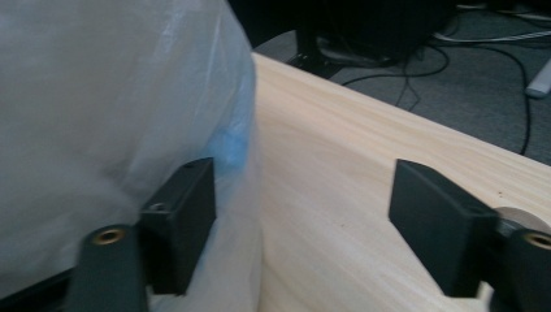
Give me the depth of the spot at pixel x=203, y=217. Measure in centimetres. 8.5 cm
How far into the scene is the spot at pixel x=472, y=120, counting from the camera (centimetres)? 121.9 cm
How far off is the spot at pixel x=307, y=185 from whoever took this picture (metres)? 0.284 m
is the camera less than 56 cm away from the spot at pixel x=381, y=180 yes
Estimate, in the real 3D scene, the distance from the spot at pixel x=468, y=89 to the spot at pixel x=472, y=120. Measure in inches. 9.0 in
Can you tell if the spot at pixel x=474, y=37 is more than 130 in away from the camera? no
